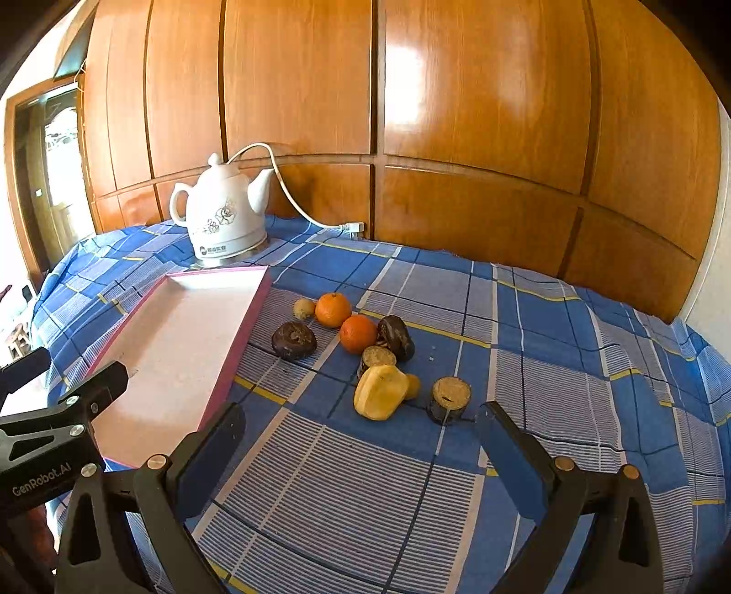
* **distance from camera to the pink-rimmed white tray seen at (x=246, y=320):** 0.289 m
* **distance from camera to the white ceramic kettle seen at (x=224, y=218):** 0.405 m
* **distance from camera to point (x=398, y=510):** 0.164 m
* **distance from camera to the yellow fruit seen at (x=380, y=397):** 0.221 m
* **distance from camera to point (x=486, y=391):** 0.252 m
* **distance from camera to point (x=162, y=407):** 0.213 m
